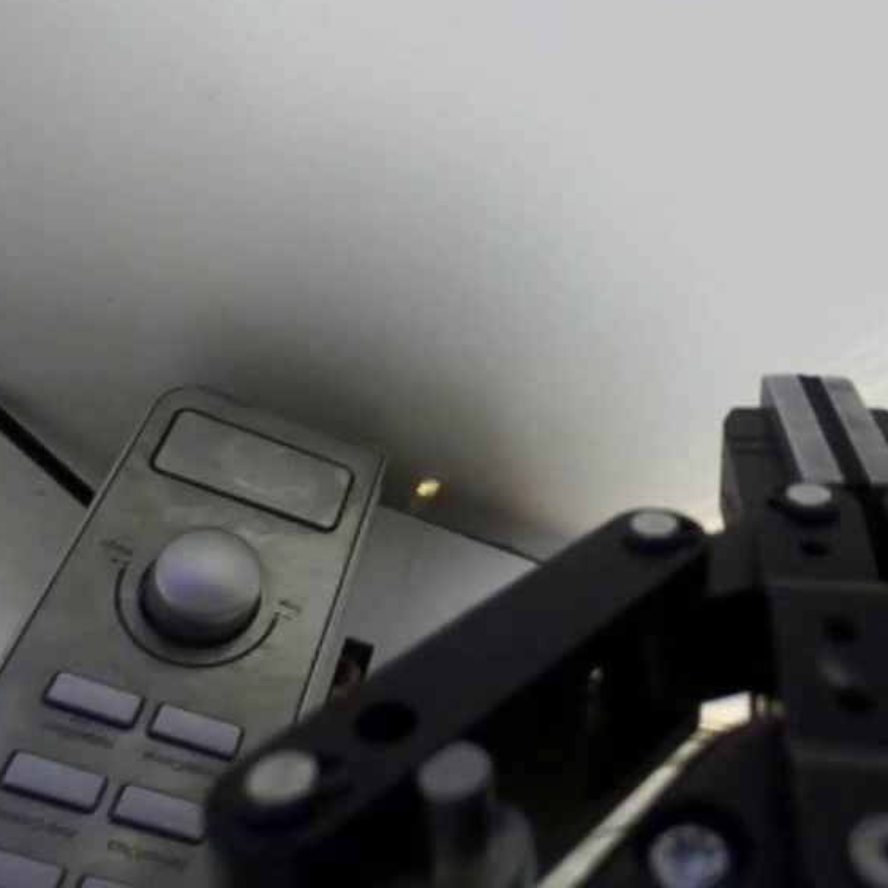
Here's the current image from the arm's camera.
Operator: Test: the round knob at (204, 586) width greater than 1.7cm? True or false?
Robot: True
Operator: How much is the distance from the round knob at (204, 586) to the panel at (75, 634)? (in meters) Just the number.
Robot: 0.034
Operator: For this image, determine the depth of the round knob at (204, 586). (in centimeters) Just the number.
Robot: 30.2
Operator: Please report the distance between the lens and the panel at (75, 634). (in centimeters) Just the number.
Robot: 29.0
